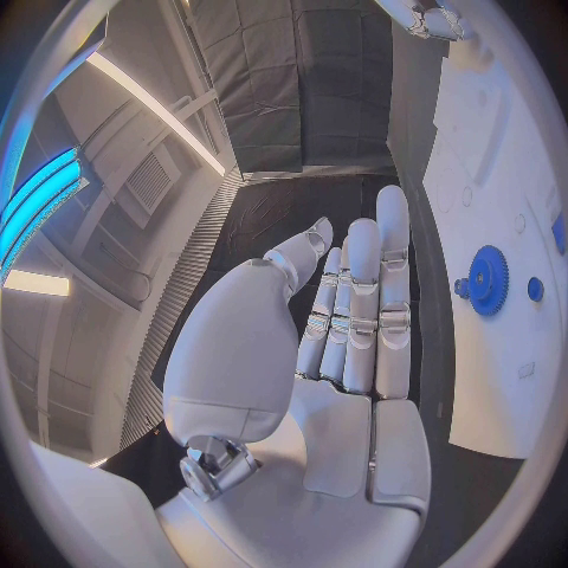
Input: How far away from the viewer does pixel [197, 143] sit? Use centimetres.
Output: 125.1 cm
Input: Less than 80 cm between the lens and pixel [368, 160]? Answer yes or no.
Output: no
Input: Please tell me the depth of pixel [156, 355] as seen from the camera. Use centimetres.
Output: 102.8 cm
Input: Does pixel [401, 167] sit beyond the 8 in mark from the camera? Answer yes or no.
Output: yes
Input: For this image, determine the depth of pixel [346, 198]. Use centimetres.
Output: 104.1 cm
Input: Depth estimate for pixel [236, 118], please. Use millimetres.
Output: 847 mm
